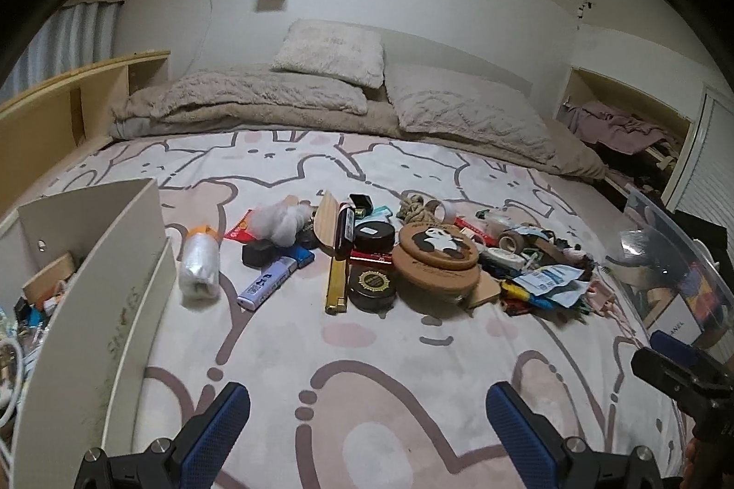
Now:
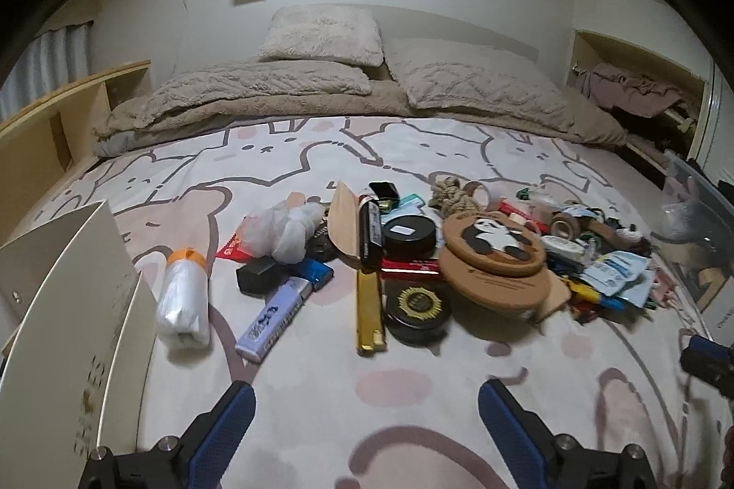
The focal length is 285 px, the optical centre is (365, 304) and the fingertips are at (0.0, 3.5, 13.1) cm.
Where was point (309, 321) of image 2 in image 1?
[293, 287]
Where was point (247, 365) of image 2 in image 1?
[244, 312]
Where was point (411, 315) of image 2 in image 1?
[366, 288]
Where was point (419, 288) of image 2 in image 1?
[375, 271]
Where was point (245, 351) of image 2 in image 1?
[245, 301]
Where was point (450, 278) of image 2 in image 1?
[398, 266]
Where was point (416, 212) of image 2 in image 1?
[383, 220]
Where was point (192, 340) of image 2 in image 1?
[205, 290]
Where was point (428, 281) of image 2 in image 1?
[383, 269]
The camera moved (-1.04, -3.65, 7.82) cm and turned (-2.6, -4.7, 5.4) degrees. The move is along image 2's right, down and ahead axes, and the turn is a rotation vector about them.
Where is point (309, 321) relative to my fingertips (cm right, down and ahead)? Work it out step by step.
Same point in image 1: (293, 287)
Lens distortion: small
Corrected for the turn = (293, 287) rotated by (2.6, 4.7, -5.4) degrees = (315, 280)
Shift in y = 280 - 321 = -41 px
Pixels from centre = 280 - 304 = -24 px
Depth = (focal length * move down - pixels from centre * move ahead) / shift = (285 * (-3.65) - (-24) * 7.82) / (-41) = (-1040.25 - (-187.68)) / (-41) = -852.57 / (-41) = 20.8 cm
Right of the camera = (x - centre x) * depth / focal length = (309 - 365) * 20.8 / 285 = -4.1 cm
Down from the camera = (y - centre y) * depth / focal length = (321 - 304) * 20.8 / 285 = 1.2 cm
Offset = (right, down, depth) - fingertips = (-4.1, 1.2, 20.8) - (0.0, 3.5, 13.1) = (-4.1, -2.3, 7.7) cm
If I closed now, would that point be between the fingertips? no
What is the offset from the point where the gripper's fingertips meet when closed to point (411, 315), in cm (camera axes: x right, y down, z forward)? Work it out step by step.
Same point in image 1: (366, 288)
Lens distortion: small
Corrected for the turn = (366, 288) rotated by (2.6, 4.7, -5.4) degrees = (387, 274)
Shift in y = 274 - 315 = -41 px
Pixels from centre = 274 - 304 = -30 px
Depth = (focal length * move down - pixels from centre * move ahead) / shift = (285 * (-3.65) - (-30) * 7.82) / (-41) = (-1040.25 - (-234.6)) / (-41) = -805.65 / (-41) = 19.6 cm
Right of the camera = (x - centre x) * depth / focal length = (411 - 365) * 19.6 / 285 = 3.2 cm
Down from the camera = (y - centre y) * depth / focal length = (315 - 304) * 19.6 / 285 = 0.8 cm
Offset = (right, down, depth) - fingertips = (3.2, 0.8, 19.6) - (0.0, 3.5, 13.1) = (3.2, -2.7, 6.5) cm
If I closed now, would that point be between the fingertips? no
